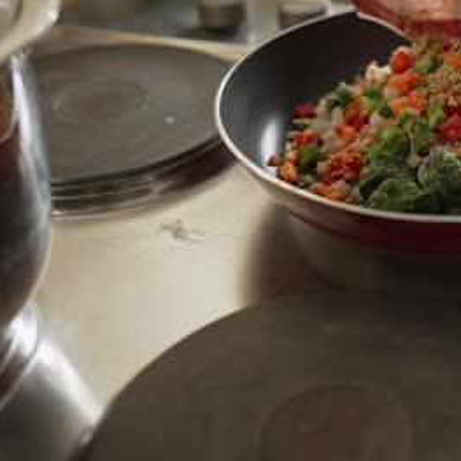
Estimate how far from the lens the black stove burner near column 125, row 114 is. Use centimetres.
approx. 76.1cm

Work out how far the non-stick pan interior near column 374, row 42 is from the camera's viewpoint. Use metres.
approx. 0.829m

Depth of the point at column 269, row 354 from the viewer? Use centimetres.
approx. 57.0cm

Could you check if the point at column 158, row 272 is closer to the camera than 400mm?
nope

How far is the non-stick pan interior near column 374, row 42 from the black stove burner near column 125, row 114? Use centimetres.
approx. 16.7cm

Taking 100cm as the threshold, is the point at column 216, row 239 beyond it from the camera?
nope

